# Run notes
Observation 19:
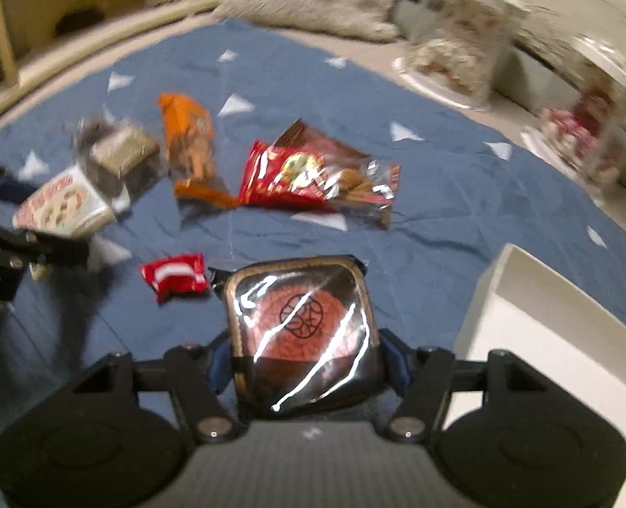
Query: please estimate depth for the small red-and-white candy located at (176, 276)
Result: 19.5 cm
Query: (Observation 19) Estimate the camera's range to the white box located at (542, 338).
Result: 21.0 cm
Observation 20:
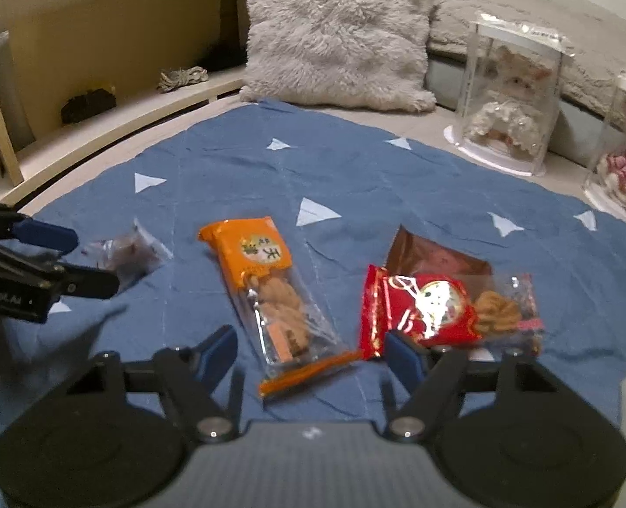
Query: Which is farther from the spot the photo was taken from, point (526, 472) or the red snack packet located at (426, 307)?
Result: the red snack packet located at (426, 307)
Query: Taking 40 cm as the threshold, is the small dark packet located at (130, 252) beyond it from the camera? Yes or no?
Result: no
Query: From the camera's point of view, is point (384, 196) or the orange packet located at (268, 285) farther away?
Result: point (384, 196)
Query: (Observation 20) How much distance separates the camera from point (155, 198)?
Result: 27.1 cm
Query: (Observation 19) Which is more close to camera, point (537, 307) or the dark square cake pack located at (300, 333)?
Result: the dark square cake pack located at (300, 333)
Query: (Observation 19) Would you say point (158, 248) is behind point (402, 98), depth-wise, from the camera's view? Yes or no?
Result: no
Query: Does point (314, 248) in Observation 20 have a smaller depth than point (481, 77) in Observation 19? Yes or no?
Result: yes
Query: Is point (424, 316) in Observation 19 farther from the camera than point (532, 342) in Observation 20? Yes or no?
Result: yes
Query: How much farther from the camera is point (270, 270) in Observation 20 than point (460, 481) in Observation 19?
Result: 15.4 cm
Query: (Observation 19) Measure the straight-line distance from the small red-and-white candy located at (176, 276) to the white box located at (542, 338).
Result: 28.1 cm
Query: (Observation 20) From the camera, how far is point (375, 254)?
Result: 24.0 cm
